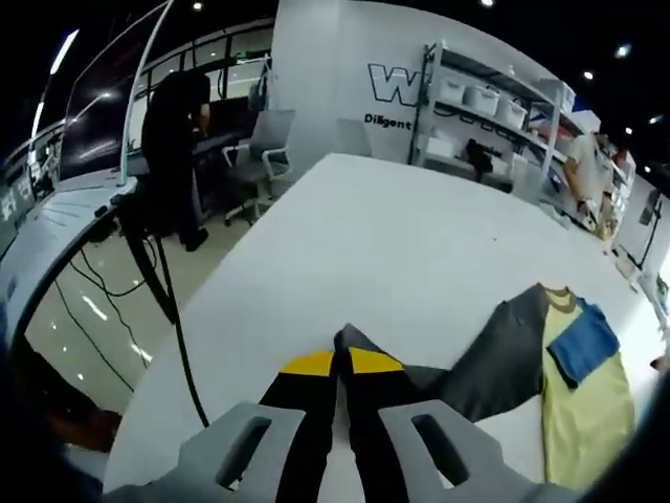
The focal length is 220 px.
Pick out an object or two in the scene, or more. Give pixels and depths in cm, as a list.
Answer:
- white table (398,241): 36.5 cm
- grey sleeve (492,362): 17.5 cm

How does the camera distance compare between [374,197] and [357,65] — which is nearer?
[374,197]

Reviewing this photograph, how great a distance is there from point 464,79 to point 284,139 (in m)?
2.195

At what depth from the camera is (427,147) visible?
5.696ft

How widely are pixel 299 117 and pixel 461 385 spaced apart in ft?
8.226

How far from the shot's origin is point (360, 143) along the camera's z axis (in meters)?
1.831

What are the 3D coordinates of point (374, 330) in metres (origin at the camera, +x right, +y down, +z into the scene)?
(0.035, 0.081, 0.218)

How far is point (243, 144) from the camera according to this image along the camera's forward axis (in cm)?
176.4

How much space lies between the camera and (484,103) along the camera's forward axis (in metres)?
1.376

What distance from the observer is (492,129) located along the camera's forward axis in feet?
6.494

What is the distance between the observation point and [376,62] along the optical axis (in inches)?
69.88

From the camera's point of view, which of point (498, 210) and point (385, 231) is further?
point (498, 210)

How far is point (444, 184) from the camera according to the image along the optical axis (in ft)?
2.407

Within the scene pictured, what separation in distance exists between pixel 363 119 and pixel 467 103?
1167 mm

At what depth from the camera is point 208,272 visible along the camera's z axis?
1311 mm

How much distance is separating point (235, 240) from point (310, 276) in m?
1.584

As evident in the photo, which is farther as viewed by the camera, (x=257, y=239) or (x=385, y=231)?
(x=385, y=231)

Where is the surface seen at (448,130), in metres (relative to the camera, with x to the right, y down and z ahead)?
(1.266, -1.415, 2.102)
